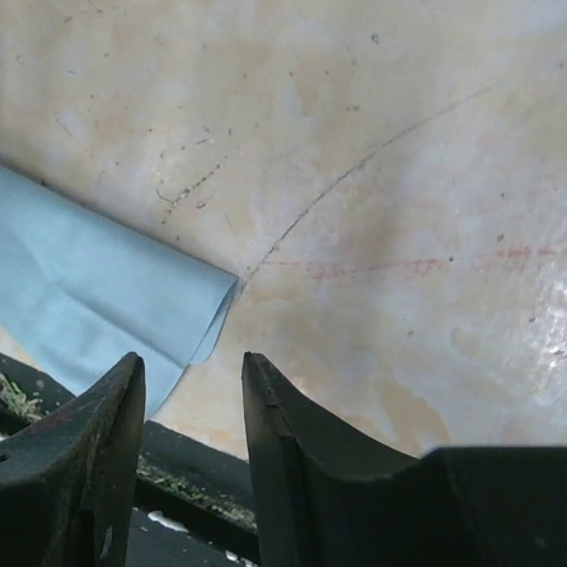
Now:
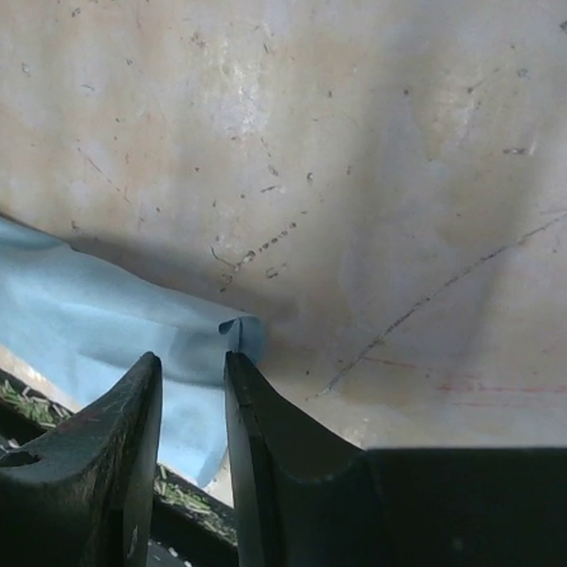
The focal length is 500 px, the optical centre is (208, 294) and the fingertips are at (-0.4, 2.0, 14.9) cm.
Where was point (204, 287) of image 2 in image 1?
[149, 222]
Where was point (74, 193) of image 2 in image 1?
[48, 155]
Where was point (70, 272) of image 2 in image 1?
[42, 214]
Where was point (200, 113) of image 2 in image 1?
[156, 90]
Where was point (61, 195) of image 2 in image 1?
[36, 157]
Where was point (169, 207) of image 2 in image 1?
[126, 160]
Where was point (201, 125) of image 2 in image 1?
[156, 98]
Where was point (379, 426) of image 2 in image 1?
[278, 317]
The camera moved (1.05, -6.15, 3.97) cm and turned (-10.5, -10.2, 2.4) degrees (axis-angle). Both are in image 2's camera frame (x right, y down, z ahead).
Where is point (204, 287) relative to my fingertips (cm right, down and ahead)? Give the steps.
Same point in image 1: (149, 222)
Lens distortion: small
Without the rotation = (149, 222) rotated by (10.5, 10.2, -2.4) degrees = (233, 126)
Shift in y = 126 - 287 = -161 px
Pixels from centre = 126 - 294 = -168 px
Depth = (focal length * move down - pixels from centre * move ahead) / shift = (500 * (-6.15) - (-168) * 3.97) / (-161) = (-3075 - (-666.96)) / (-161) = -2408.04 / (-161) = 15.0 cm
Right of the camera = (x - centre x) * depth / focal length = (204 - 208) * 15.0 / 500 = -0.1 cm
Down from the camera = (y - centre y) * depth / focal length = (287 - 294) * 15.0 / 500 = -0.2 cm
Offset = (right, down, depth) - fingertips = (-0.1, -0.2, 15.0) - (-0.4, 2.0, 14.9) = (0.3, -2.2, 0.1) cm
Between the fingers? no
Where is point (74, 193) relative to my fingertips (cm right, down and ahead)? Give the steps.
Same point in image 1: (48, 155)
Lens distortion: small
Without the rotation = (48, 155) rotated by (10.5, 10.2, -2.4) degrees = (127, 63)
Shift in y = 63 - 193 = -130 px
Pixels from centre = 63 - 294 = -231 px
Depth = (focal length * move down - pixels from centre * move ahead) / shift = (500 * (-6.15) - (-231) * 3.97) / (-130) = (-3075 - (-917.07)) / (-130) = -2157.93 / (-130) = 16.6 cm
Right of the camera = (x - centre x) * depth / focal length = (74 - 208) * 16.6 / 500 = -4.4 cm
Down from the camera = (y - centre y) * depth / focal length = (193 - 294) * 16.6 / 500 = -3.4 cm
Offset = (right, down, depth) - fingertips = (-4.4, -3.4, 16.6) - (-0.4, 2.0, 14.9) = (-4.0, -5.4, 1.7) cm
Between the fingers? no
